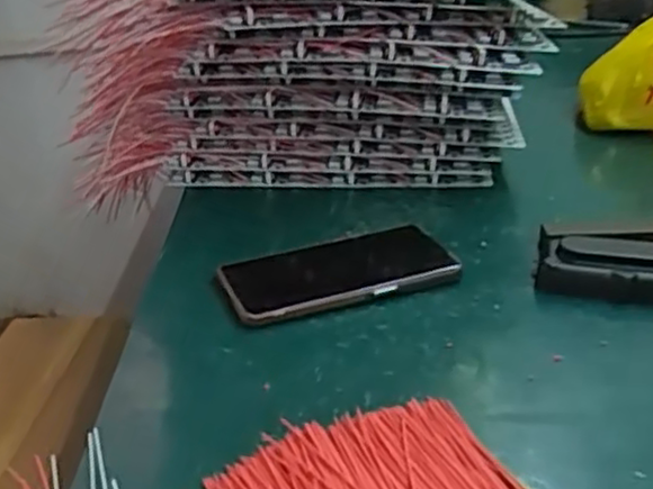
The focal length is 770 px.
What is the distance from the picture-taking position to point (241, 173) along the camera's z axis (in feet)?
2.307

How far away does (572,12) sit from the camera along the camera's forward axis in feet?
3.538

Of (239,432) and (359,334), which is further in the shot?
(359,334)

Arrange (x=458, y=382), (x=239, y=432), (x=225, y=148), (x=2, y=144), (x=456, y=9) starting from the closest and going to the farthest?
(x=239, y=432) < (x=458, y=382) < (x=456, y=9) < (x=225, y=148) < (x=2, y=144)

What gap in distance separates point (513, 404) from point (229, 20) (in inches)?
15.09

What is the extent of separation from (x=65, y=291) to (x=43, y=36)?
580mm

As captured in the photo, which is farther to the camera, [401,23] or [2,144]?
[2,144]

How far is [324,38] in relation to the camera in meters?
0.632

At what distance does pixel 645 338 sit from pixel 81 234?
49.31 inches

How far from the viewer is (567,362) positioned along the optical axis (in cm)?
46.5

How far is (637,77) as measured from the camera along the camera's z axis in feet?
2.385

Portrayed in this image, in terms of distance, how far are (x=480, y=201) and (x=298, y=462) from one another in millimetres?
345

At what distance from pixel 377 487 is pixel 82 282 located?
52.54 inches

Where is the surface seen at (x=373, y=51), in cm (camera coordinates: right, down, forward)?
(3.8, -15.8, 63.0)

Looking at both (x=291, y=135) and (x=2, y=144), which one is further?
(x=2, y=144)

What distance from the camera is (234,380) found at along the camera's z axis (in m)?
0.454

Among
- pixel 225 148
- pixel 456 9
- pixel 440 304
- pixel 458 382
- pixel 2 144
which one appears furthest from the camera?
pixel 2 144

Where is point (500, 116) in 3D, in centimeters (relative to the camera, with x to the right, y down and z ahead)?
(14.3, -10.6, 64.2)

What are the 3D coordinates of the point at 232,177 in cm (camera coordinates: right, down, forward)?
(-8.7, -6.2, 70.6)

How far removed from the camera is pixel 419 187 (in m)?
0.678

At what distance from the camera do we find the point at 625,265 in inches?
20.30

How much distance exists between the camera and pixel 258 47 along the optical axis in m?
0.640

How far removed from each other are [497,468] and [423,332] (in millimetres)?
125
